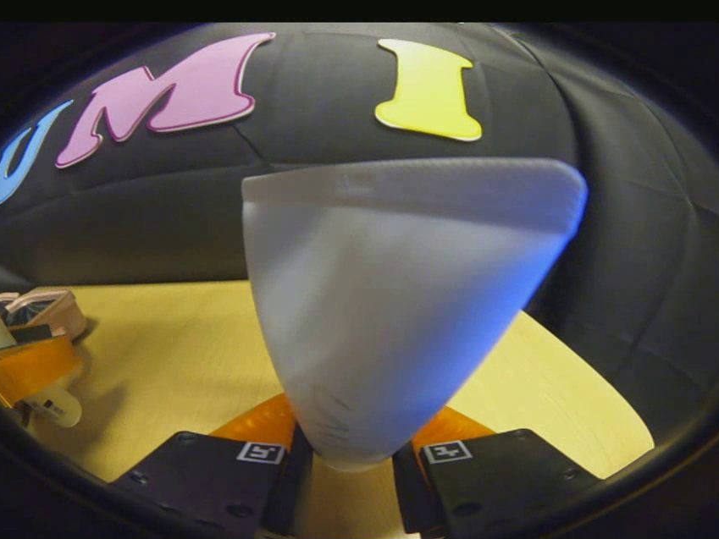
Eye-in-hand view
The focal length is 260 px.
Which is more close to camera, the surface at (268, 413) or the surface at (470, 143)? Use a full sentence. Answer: Of the surface at (268, 413) and the surface at (470, 143), the camera is closer to the surface at (268, 413).
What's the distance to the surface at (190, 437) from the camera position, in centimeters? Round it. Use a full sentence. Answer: The distance from the camera to the surface at (190, 437) is 6 cm.
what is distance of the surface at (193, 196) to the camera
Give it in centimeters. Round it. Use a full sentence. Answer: The surface at (193, 196) lies at roughly 30 cm from the camera.
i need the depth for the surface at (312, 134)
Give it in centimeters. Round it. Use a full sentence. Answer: From the viewpoint of this photo, the surface at (312, 134) is 30 cm away.
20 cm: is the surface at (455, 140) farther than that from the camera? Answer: yep
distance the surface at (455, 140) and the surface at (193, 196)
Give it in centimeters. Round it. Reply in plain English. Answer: Straight-line distance, the surface at (455, 140) to the surface at (193, 196): 41 cm.
